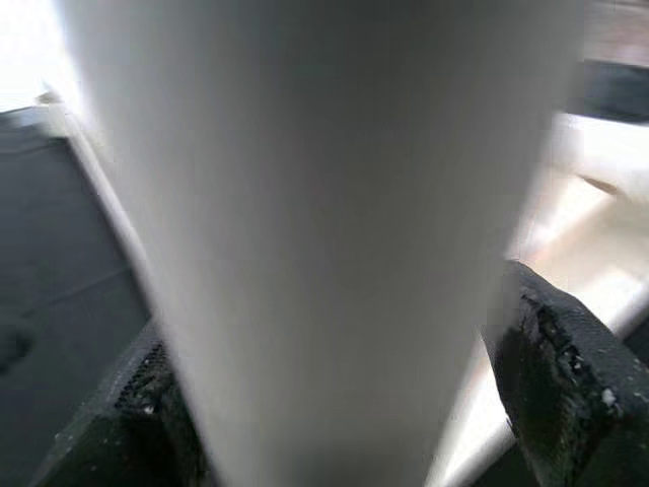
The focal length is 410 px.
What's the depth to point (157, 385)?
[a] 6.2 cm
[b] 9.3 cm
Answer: a
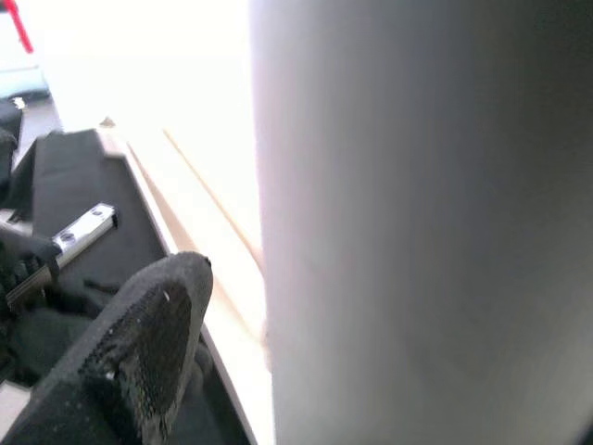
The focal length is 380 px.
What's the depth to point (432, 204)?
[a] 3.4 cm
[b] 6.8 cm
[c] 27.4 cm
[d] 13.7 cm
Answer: b
